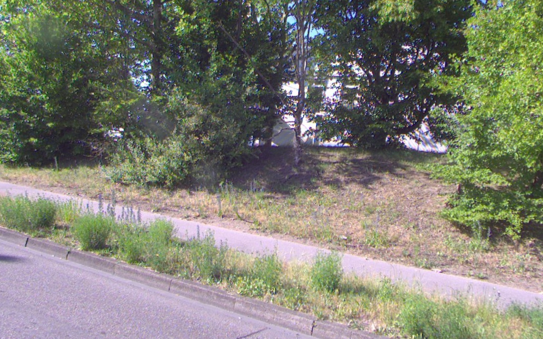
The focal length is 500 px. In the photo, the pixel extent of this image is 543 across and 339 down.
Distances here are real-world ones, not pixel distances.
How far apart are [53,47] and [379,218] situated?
12748 mm

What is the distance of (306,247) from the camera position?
9.55 meters

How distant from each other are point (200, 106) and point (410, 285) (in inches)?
378

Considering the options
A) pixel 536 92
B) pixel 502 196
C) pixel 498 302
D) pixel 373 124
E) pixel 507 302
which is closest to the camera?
pixel 498 302

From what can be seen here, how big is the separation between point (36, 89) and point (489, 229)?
13.9m

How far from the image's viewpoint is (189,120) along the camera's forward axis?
1403 cm

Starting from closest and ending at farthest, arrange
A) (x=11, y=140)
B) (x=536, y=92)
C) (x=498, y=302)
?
(x=498, y=302) → (x=536, y=92) → (x=11, y=140)

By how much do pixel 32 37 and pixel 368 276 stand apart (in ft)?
56.0

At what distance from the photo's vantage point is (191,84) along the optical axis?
14.8m

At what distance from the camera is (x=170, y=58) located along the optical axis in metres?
16.5

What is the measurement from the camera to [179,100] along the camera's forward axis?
14636 mm

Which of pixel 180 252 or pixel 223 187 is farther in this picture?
pixel 223 187

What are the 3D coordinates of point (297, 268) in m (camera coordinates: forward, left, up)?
(7.17, -0.38, -1.38)

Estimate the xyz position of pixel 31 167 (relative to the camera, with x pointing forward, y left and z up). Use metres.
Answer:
(17.13, 8.34, 0.07)

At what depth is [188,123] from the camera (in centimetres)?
1422

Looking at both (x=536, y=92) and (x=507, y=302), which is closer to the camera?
(x=507, y=302)

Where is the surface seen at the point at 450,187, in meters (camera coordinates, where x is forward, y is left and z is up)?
(12.10, -4.32, -0.43)

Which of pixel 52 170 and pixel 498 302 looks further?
pixel 52 170

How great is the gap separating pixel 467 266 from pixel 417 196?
333 centimetres

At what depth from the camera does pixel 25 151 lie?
17.1 meters

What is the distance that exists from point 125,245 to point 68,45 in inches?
562

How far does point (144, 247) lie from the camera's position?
6900mm

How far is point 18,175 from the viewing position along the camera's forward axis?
15.8 metres
